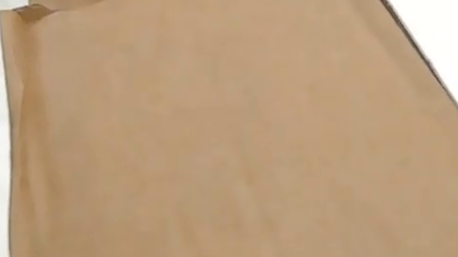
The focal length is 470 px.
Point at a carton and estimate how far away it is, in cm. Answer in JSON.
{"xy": [221, 182], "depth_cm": 7.6}
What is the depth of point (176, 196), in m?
0.075
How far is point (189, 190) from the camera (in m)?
0.075
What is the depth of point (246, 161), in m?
0.077
